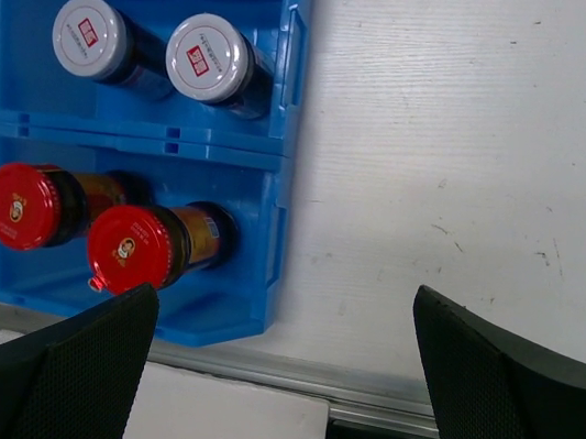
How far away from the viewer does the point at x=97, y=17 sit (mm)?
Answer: Roughly 340 mm.
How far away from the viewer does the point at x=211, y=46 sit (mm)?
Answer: Roughly 316 mm.
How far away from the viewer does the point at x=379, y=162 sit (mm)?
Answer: Roughly 385 mm.
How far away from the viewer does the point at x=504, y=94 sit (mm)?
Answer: Roughly 353 mm.
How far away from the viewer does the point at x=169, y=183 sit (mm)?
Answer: Roughly 439 mm.
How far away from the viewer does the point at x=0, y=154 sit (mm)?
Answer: Roughly 359 mm.
